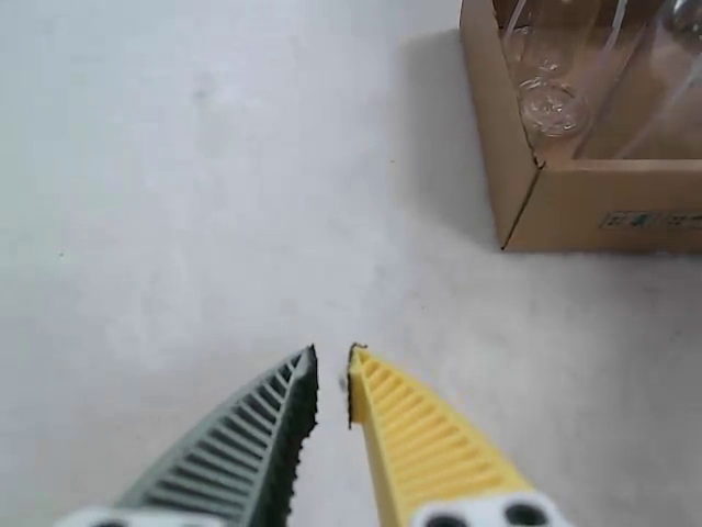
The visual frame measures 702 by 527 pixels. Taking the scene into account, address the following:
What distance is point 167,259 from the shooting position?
19.9 centimetres

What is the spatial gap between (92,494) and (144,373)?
4.1 cm

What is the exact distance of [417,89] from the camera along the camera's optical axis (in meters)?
0.236

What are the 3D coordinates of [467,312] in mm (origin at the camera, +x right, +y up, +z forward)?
(48, -21, 191)

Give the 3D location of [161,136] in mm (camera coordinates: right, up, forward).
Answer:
(-79, 54, 221)

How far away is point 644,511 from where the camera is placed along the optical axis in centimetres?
16.2

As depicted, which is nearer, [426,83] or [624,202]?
[624,202]

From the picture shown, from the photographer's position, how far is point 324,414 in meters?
0.174

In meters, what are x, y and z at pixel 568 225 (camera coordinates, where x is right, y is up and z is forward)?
(0.082, 0.012, 0.180)

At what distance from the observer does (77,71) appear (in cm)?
23.3

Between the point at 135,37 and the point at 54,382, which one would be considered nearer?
the point at 54,382

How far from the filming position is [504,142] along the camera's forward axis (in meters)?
0.186

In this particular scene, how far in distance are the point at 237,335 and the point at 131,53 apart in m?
0.151

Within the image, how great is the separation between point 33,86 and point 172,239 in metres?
0.105

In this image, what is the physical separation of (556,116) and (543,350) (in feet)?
0.348

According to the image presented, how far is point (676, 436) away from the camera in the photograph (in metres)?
0.170

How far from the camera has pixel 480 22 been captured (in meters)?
0.211

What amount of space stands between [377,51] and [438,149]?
6.3 centimetres

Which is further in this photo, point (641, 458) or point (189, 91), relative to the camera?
point (189, 91)

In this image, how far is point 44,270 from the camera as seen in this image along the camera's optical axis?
0.634 ft

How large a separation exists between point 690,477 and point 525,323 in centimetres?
7.2
